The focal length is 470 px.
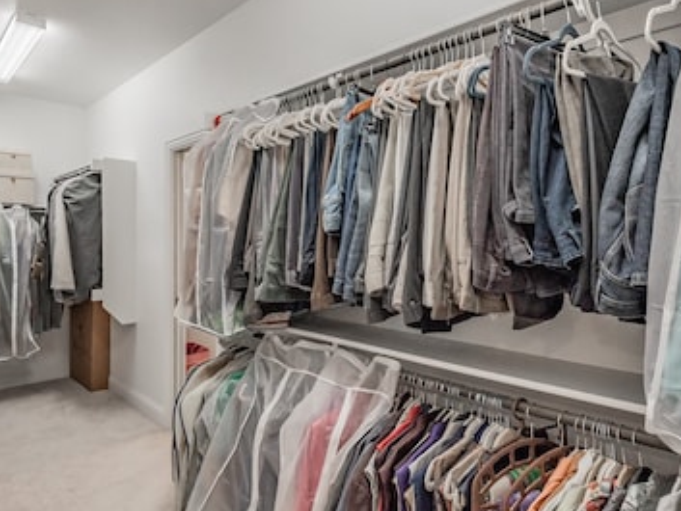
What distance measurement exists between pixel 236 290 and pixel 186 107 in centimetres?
169

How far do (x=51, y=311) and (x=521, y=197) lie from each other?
12.6 feet

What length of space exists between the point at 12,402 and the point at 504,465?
143 inches

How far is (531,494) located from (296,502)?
0.71m

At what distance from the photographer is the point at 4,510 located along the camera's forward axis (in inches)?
78.6

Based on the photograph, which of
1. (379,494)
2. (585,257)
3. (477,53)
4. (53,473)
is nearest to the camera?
(585,257)

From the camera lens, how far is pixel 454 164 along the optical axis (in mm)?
1267

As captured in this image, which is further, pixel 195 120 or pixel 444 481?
pixel 195 120

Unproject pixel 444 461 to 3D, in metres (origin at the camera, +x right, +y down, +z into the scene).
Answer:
(0.25, 0.54, 1.32)

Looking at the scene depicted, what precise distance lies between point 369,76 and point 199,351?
7.68 feet

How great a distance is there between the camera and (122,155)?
140 inches

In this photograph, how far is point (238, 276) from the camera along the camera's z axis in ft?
5.94

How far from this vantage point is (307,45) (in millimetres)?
2175

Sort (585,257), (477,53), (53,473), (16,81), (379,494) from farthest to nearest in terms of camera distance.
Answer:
1. (16,81)
2. (53,473)
3. (477,53)
4. (379,494)
5. (585,257)

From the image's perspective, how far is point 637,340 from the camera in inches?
53.6

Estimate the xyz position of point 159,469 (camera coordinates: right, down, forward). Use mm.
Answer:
(-1061, 1230, 2530)

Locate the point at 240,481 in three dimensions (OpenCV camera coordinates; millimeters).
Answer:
(-392, 839, 1703)

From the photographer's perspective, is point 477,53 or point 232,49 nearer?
point 477,53

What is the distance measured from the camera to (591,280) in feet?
3.58

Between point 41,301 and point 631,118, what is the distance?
3.98m

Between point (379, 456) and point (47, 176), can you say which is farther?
point (47, 176)

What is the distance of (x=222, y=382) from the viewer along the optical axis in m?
1.92

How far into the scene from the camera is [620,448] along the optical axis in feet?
4.46
